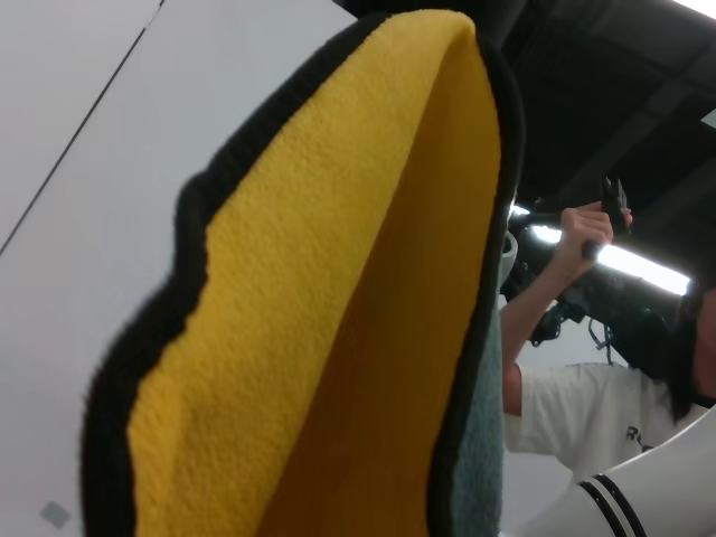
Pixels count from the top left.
Depth check: which is nearer the camera, the spot at <119, 168> or the spot at <698, 66>?
The spot at <119, 168>.
Depth of the spot at <158, 161> from the viewer? I need it in cm.
81.4 centimetres.
Is the spot at <674, 68> nearer to the point the photo was taken from than the spot at <34, 433>? Reply YES or NO.
NO.
Of the spot at <536, 492> and the spot at <129, 119>, is the latter farther from the camera? Reply YES or NO.
NO.
I need the actual distance from the spot at <129, 119> to the spot at <536, 492>, not the on-screen one. I need it in cm.
87.6 centimetres.
